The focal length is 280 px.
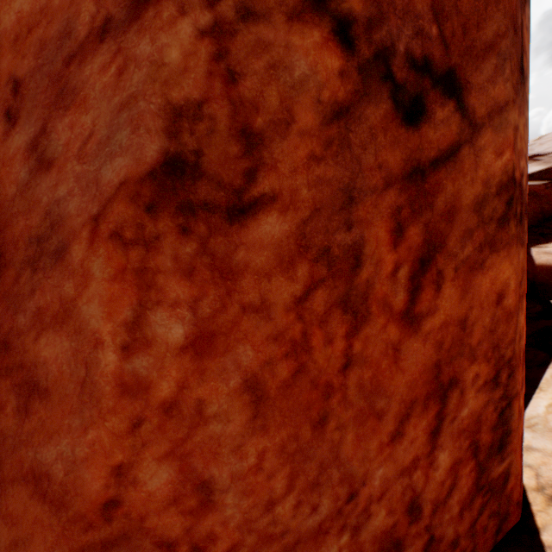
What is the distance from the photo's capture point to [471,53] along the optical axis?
1800mm

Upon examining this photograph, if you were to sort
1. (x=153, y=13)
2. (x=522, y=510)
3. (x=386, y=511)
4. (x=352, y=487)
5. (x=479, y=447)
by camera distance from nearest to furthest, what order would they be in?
(x=153, y=13)
(x=352, y=487)
(x=386, y=511)
(x=479, y=447)
(x=522, y=510)

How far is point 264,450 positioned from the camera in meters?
1.63

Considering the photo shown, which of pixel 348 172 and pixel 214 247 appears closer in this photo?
pixel 214 247

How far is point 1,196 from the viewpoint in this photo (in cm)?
175

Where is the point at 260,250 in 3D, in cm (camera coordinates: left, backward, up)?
(9, -150, 14)

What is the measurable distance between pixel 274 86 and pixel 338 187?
630 mm

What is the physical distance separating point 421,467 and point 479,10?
3.18m

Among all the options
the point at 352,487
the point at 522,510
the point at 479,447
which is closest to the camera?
the point at 352,487

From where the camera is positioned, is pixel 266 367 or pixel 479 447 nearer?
pixel 266 367

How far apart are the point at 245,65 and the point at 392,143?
3.12ft

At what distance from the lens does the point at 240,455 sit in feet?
5.30

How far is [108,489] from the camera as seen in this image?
1.53 metres

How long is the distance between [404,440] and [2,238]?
303 centimetres

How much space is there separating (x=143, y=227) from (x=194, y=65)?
0.88 metres

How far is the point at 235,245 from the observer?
1463mm

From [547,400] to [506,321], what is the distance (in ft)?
9.47

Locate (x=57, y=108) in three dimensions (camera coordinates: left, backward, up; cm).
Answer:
(130, -163, 99)

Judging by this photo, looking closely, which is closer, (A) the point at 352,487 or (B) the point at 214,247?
(B) the point at 214,247

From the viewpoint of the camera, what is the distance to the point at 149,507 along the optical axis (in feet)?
5.17

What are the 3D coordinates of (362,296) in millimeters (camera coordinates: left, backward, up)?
(-550, -1751, -129)

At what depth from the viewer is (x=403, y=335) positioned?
1.89m

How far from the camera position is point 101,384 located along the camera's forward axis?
1500 millimetres
